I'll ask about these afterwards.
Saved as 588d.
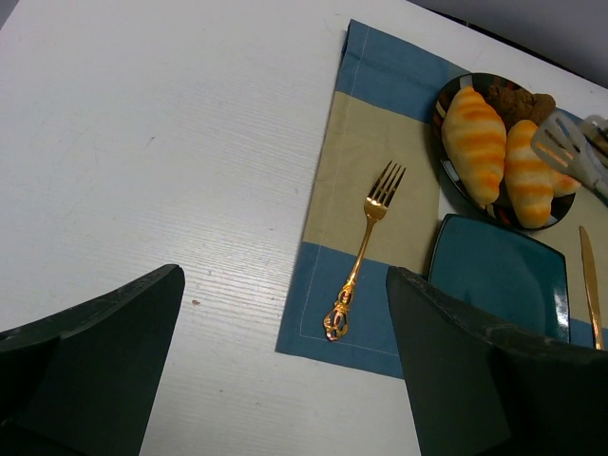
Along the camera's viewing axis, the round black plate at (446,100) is 0.467 m out.
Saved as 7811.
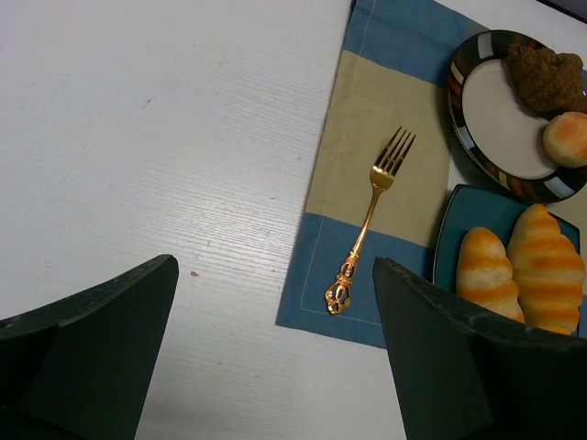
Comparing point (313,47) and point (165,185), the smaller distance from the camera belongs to point (165,185).
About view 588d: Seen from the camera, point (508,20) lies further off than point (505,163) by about 0.158 m.
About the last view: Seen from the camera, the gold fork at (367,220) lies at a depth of 0.367 m.
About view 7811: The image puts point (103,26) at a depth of 0.343 m.
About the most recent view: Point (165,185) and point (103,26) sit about 0.170 m from each other.
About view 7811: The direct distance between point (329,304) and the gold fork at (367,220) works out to 0.094 m.
